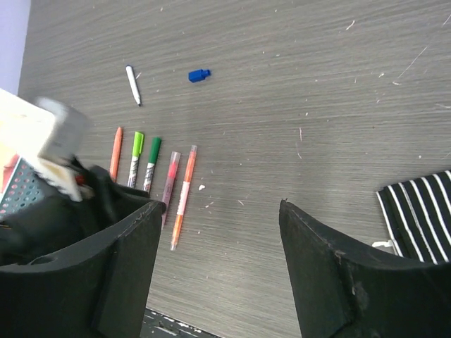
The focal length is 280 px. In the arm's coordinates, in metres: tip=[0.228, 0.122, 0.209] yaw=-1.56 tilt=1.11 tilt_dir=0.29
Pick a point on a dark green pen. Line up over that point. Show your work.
Dark green pen: at (157, 141)
Where the gripper would land: (302, 212)
Gap right in the picture ≈ -0.217 m
Gap up in the picture ≈ 0.112 m
Picture right, in the arm's axes = (cos(yaw), sin(yaw)) = (cos(-1.56), sin(-1.56)) = (0.011, -1.000)
Picture up, in the arm's axes = (-sin(yaw), cos(yaw)) = (1.000, 0.011)
Move = gap right * picture right + gap up * picture up = -0.217 * (0.011, -1.000) + 0.112 * (1.000, 0.011) = (0.110, 0.218) m
Target = tip + move = (0.228, 0.122) + (0.110, 0.218) = (0.338, 0.340) m
Length of the move = sqrt(0.110^2 + 0.218^2) = 0.244 m
Already lined up (within 0.02 m)? 0.244 >= 0.02, so no
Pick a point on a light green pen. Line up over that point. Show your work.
Light green pen: at (138, 142)
Where the gripper would land: (302, 212)
Gap right in the picture ≈ -0.258 m
Gap up in the picture ≈ 0.116 m
Picture right, in the arm's axes = (cos(yaw), sin(yaw)) = (cos(-1.56), sin(-1.56)) = (0.011, -1.000)
Picture up, in the arm's axes = (-sin(yaw), cos(yaw)) = (1.000, 0.011)
Move = gap right * picture right + gap up * picture up = -0.258 * (0.011, -1.000) + 0.116 * (1.000, 0.011) = (0.113, 0.259) m
Target = tip + move = (0.228, 0.122) + (0.113, 0.259) = (0.341, 0.381) m
Length of the move = sqrt(0.113^2 + 0.259^2) = 0.283 m
Already lined up (within 0.02 m)? 0.283 >= 0.02, so no
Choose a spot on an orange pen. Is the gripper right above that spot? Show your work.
Orange pen: at (118, 140)
Where the gripper would land: (302, 212)
Gap right in the picture ≈ -0.307 m
Gap up in the picture ≈ 0.126 m
Picture right, in the arm's axes = (cos(yaw), sin(yaw)) = (cos(-1.56), sin(-1.56)) = (0.011, -1.000)
Picture up, in the arm's axes = (-sin(yaw), cos(yaw)) = (1.000, 0.011)
Move = gap right * picture right + gap up * picture up = -0.307 * (0.011, -1.000) + 0.126 * (1.000, 0.011) = (0.123, 0.308) m
Target = tip + move = (0.228, 0.122) + (0.123, 0.308) = (0.351, 0.430) m
Length of the move = sqrt(0.123^2 + 0.308^2) = 0.332 m
Lined up (within 0.02 m)? 0.332 >= 0.02, so no
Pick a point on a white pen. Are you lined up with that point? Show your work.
White pen: at (129, 68)
Where the gripper would land: (302, 212)
Gap right in the picture ≈ -0.286 m
Gap up in the picture ≈ 0.254 m
Picture right, in the arm's axes = (cos(yaw), sin(yaw)) = (cos(-1.56), sin(-1.56)) = (0.011, -1.000)
Picture up, in the arm's axes = (-sin(yaw), cos(yaw)) = (1.000, 0.011)
Move = gap right * picture right + gap up * picture up = -0.286 * (0.011, -1.000) + 0.254 * (1.000, 0.011) = (0.251, 0.289) m
Target = tip + move = (0.228, 0.122) + (0.251, 0.289) = (0.479, 0.411) m
Length of the move = sqrt(0.251^2 + 0.289^2) = 0.383 m
Lined up (within 0.02 m)? 0.383 >= 0.02, so no
